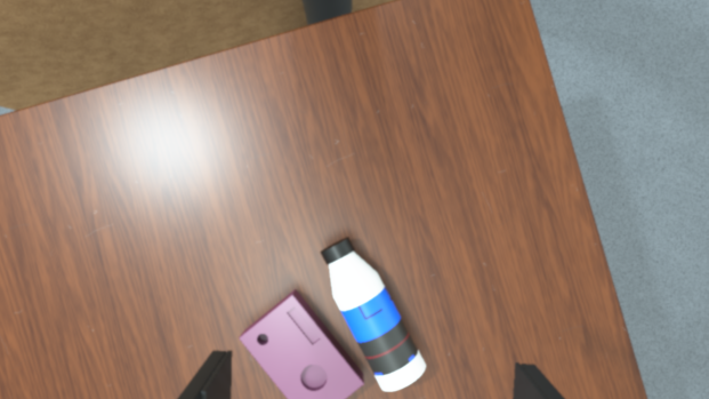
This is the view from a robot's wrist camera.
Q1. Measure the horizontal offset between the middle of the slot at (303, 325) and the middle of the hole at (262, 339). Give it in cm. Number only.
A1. 4

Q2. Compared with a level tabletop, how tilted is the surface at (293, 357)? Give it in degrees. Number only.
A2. 0

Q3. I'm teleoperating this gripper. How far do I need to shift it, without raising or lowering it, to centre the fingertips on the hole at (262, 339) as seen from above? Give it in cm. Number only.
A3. 12

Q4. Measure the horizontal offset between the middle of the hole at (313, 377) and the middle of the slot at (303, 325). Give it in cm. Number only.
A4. 5

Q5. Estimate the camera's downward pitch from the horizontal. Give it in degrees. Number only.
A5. 89

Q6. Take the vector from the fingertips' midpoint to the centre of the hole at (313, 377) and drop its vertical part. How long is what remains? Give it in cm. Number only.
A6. 13

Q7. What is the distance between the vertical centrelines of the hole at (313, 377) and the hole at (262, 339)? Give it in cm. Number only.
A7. 6

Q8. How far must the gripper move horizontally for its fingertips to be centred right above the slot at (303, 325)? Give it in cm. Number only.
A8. 9

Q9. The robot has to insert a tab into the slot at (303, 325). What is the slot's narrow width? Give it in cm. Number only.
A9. 1

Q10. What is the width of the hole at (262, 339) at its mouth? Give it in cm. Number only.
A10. 1

